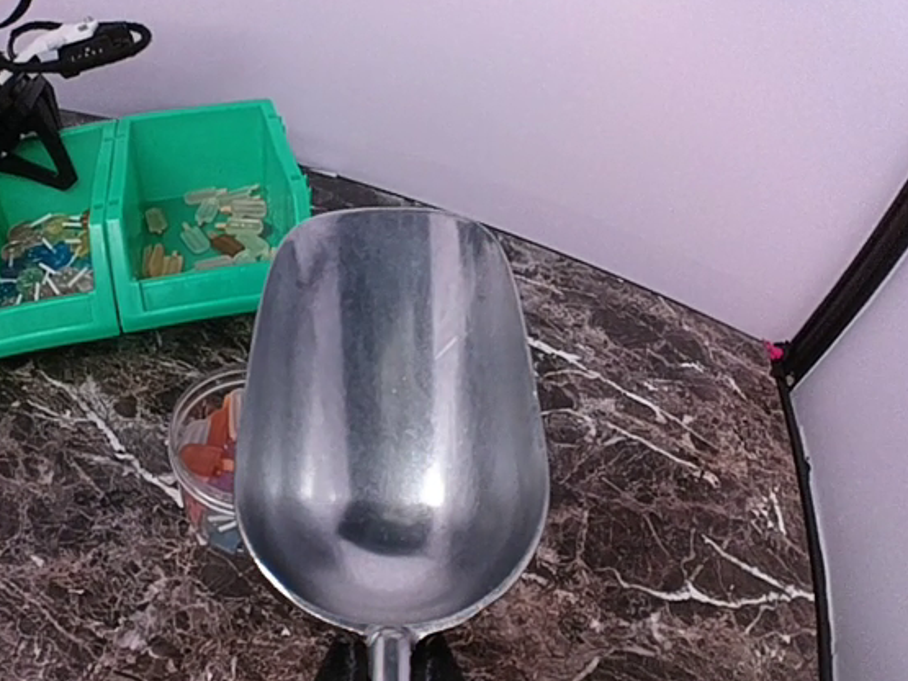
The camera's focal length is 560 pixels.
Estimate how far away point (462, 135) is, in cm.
51.6
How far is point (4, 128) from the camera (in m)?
0.301
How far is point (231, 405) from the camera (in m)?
0.281
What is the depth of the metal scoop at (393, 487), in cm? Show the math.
Actual size ≈ 5.7 cm
Edges: (236, 487), (547, 487)
Size in the image = 547 − 236 = 311 px
Depth = focal length × actual size ÷ size in the image = 560 × 5.7 ÷ 311 = 10.3 cm
